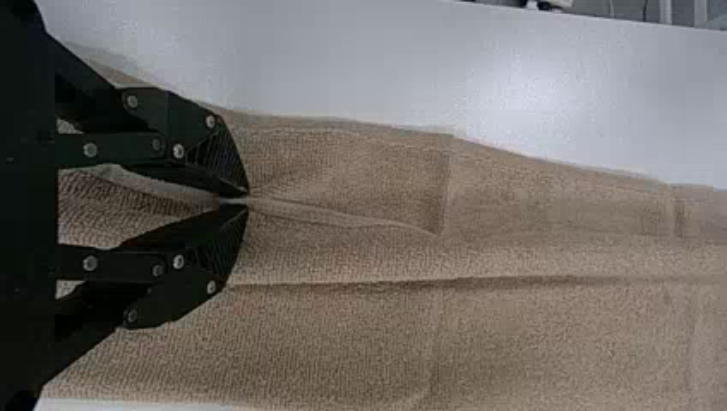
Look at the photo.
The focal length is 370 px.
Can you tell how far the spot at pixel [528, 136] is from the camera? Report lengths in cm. approx. 25 cm
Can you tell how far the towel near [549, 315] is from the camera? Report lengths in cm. approx. 25 cm
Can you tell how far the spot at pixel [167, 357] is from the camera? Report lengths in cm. approx. 20 cm
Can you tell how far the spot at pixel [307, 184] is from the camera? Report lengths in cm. approx. 22 cm
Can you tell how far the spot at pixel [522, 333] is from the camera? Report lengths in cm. approx. 24 cm
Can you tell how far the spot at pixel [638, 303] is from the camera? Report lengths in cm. approx. 26 cm
